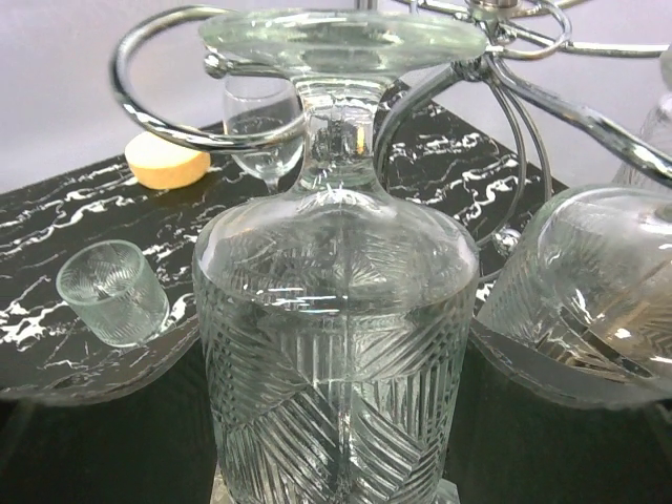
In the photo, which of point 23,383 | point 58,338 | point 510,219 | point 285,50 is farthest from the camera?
point 510,219

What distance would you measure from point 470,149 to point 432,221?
59.0 cm

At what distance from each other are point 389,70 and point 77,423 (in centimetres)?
7.6

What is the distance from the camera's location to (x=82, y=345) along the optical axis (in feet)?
1.358

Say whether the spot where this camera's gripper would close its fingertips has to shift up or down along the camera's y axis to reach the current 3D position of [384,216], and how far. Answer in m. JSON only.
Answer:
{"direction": "up", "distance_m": 0.028}

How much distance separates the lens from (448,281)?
8.6 cm

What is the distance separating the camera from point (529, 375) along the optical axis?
0.253 feet

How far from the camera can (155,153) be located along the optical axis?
0.559 m

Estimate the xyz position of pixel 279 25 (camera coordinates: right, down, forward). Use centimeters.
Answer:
(-1.1, -4.3, 7.6)

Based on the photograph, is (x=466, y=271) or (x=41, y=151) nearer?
(x=466, y=271)

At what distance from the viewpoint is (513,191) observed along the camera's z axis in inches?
22.56

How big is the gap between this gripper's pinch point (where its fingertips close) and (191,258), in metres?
0.383

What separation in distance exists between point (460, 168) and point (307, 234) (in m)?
0.563

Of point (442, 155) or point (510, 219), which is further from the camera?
point (442, 155)

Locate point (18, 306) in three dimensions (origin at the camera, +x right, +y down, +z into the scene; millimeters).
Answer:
(-352, 54, 445)

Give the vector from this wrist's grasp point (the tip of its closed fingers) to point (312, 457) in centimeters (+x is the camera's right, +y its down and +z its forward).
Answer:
(-0.4, 2.3, -6.2)

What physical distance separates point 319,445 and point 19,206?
0.637 metres

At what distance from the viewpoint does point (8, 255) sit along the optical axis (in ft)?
1.608

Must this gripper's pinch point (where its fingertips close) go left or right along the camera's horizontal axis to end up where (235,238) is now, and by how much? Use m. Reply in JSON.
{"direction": "left", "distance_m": 0.021}

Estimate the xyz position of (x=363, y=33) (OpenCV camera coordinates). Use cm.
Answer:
(0.4, -4.2, 7.6)

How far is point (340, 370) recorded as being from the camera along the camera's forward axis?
81 mm

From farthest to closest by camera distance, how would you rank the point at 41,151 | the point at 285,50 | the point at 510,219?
1. the point at 41,151
2. the point at 510,219
3. the point at 285,50

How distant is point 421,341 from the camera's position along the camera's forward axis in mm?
83

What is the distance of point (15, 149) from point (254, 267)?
0.686m

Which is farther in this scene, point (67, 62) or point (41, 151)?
point (41, 151)

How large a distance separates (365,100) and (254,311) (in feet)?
0.157

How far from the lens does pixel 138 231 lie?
0.518 m
